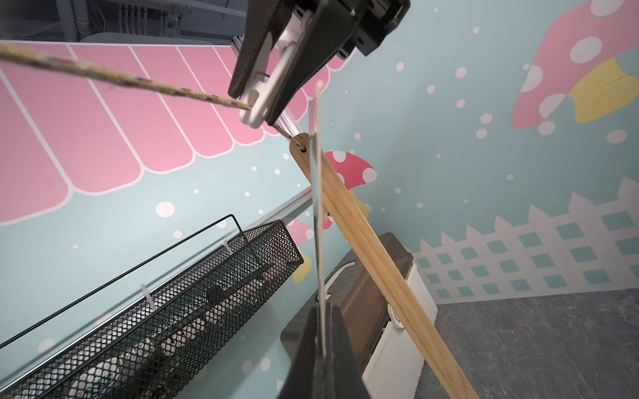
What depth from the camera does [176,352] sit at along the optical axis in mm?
252

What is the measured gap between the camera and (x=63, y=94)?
414 mm

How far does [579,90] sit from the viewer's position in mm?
349

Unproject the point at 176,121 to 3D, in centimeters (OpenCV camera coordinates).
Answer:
(-34.4, -16.0, 52.6)

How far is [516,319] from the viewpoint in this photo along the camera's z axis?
0.437 meters

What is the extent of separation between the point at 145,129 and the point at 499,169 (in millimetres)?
740

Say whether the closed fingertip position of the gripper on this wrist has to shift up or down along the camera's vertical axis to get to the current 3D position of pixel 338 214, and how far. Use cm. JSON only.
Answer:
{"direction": "up", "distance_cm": 3.6}

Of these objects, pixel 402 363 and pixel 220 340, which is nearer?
pixel 220 340

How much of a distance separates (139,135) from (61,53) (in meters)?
0.194

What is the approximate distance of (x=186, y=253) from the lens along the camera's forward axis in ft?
1.441

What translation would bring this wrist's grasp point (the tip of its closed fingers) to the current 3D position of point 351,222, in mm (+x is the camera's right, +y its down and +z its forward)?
(22, -30, 76)

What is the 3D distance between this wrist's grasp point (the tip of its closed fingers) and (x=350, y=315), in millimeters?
342

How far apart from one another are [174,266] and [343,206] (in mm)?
406

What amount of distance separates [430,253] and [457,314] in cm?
14.1

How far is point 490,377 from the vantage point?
0.380 m

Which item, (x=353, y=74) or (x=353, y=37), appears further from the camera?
(x=353, y=74)

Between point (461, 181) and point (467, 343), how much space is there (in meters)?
0.315

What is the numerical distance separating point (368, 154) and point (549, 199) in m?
0.370

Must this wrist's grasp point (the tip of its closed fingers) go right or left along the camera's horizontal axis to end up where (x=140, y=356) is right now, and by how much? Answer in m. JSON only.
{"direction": "left", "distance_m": 0.197}

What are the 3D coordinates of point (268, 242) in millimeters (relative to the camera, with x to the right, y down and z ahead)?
(-90, 76, 369)

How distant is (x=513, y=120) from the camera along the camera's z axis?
406 mm

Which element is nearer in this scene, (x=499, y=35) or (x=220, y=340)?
(x=220, y=340)

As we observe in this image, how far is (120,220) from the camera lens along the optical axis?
0.398 meters

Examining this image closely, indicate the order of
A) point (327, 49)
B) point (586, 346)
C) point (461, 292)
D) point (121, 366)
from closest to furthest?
1. point (327, 49)
2. point (121, 366)
3. point (586, 346)
4. point (461, 292)

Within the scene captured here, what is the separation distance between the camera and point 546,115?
38.0 centimetres

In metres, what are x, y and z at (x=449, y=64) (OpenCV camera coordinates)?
(0.245, -0.233, 0.430)

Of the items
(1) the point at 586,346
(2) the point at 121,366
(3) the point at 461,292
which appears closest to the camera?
(2) the point at 121,366
